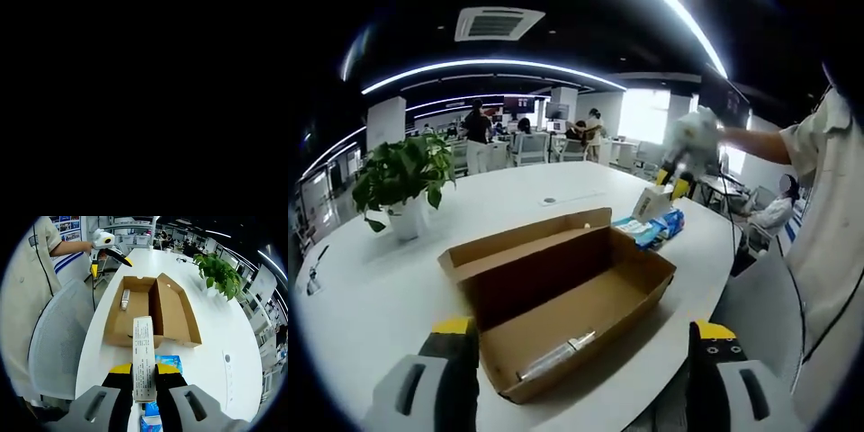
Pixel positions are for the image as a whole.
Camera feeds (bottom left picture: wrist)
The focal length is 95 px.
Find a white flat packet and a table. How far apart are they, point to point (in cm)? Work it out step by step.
White flat packet: pixel (144, 355), depth ≈ 11.1 cm
Table: pixel (216, 337), depth ≈ 34.3 cm
Gap in the image plane ≈ 33.3 cm
Depth gap = 34.3 - 11.1 = 23.2 cm
Total distance = sqrt(gap in the image plane^2 + depth gap^2) = sqrt(33.3^2 + 23.2^2) = 40.6 cm
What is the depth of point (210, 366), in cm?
26.7
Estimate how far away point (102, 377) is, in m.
0.23
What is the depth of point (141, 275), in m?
0.58
